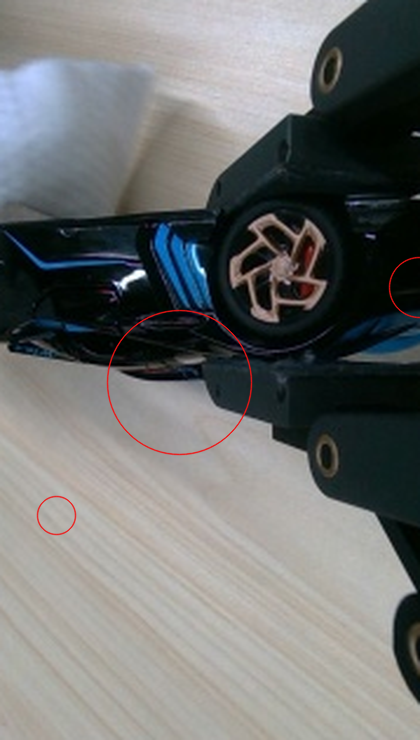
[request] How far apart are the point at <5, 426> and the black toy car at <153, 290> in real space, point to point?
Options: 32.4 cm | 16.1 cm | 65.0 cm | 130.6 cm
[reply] 16.1 cm
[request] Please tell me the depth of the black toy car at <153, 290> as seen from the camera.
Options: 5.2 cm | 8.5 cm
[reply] 8.5 cm
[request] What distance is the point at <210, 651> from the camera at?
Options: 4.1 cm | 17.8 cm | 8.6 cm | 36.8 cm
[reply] 17.8 cm
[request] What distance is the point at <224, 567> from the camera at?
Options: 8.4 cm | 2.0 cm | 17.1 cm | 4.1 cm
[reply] 17.1 cm
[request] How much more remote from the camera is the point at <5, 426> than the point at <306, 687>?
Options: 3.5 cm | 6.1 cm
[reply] 6.1 cm
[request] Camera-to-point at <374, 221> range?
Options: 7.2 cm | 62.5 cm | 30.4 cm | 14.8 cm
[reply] 7.2 cm
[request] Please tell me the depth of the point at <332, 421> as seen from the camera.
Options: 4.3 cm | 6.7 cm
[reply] 6.7 cm
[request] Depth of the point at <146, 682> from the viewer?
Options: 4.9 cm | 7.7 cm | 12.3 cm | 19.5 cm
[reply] 19.5 cm
